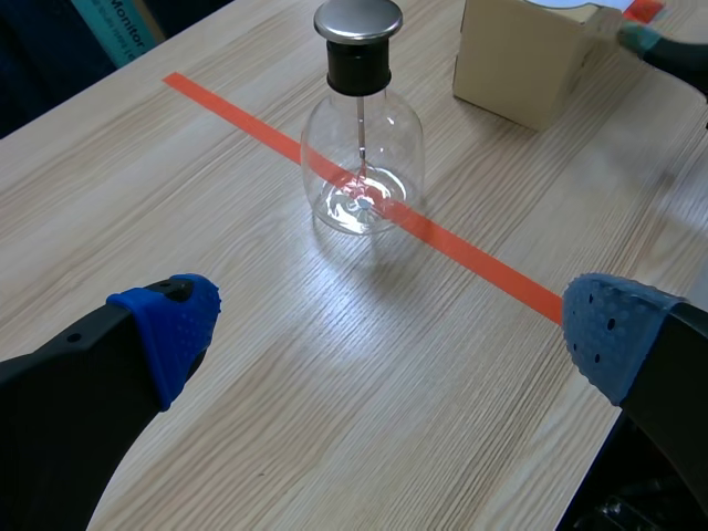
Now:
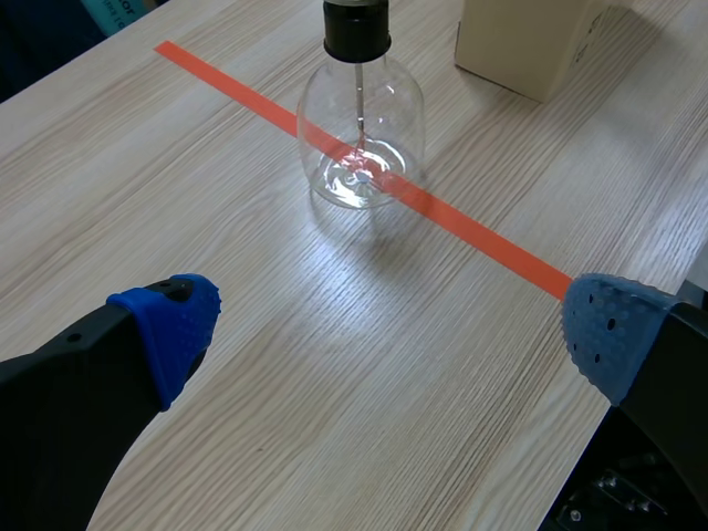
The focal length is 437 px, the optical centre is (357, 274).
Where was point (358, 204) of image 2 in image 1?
[360, 230]
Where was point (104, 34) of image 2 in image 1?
[115, 66]
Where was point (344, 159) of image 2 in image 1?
[346, 186]
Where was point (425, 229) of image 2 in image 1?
[425, 255]
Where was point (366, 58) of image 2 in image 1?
[367, 92]
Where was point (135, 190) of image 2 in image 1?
[142, 216]
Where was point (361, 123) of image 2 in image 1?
[362, 152]
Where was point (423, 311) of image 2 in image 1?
[423, 335]
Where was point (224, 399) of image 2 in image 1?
[226, 423]
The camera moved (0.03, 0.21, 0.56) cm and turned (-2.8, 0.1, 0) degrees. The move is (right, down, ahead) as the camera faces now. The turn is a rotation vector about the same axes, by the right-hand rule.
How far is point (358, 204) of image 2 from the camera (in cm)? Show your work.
In image 1: (360, 230)
Lens distortion: small
Without the rotation = (360, 230) rotated by (2.8, -0.1, 0) degrees = (359, 208)
Disparity in y = 208 - 204 = 4 px, too small to triangulate
Depth by eye ≈ 33.0 cm
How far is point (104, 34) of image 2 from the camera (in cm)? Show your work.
In image 1: (115, 66)
Lens distortion: small
Without the rotation = (115, 66) rotated by (2.8, -0.1, 0) degrees = (108, 39)
Disparity in y = 39 - 34 = 5 px, too small to triangulate
Depth by eye ≈ 52.8 cm
